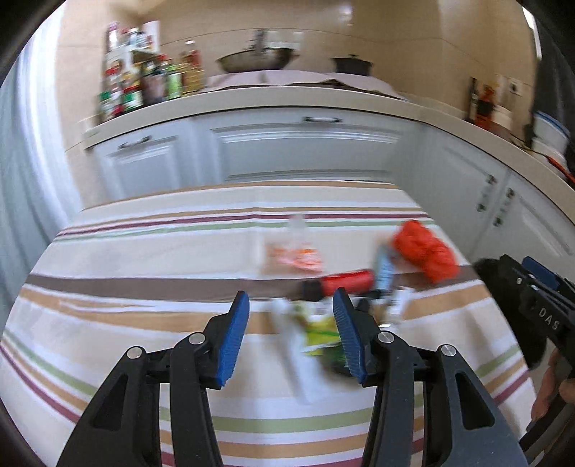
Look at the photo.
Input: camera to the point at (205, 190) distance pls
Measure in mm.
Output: 385 millimeters.
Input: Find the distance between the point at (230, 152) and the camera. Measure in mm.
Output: 634 millimeters.
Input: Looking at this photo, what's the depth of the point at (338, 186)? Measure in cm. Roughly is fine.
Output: 40 centimeters.
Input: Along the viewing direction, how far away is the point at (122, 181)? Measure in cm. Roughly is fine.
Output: 59 centimeters.
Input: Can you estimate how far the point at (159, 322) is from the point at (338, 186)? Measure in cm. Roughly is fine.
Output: 36 centimeters.
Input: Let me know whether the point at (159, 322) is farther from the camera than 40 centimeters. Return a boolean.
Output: False
